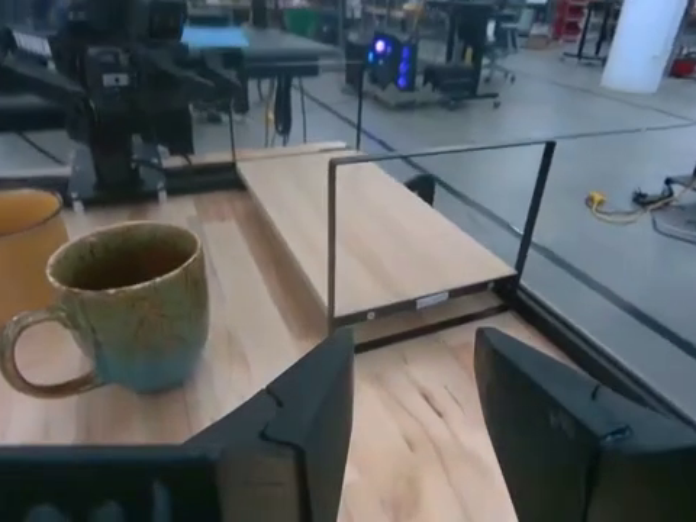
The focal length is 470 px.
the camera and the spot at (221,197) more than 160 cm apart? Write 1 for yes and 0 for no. 0
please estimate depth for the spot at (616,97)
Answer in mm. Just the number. 5119
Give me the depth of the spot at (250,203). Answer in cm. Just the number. 69.7
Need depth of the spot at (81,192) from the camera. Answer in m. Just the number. 0.666
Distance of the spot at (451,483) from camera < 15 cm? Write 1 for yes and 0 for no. 0
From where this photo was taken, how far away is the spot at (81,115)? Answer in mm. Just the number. 623
